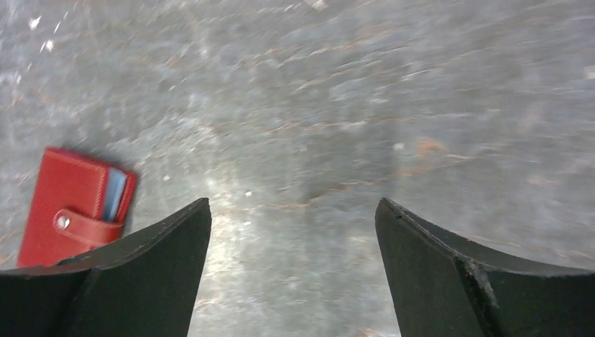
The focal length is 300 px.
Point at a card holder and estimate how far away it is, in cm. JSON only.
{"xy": [70, 207], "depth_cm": 24.5}
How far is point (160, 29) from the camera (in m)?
0.255
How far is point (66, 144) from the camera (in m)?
0.268
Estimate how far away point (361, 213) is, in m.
0.236
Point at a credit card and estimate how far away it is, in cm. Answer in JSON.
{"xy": [114, 194], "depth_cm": 24.7}
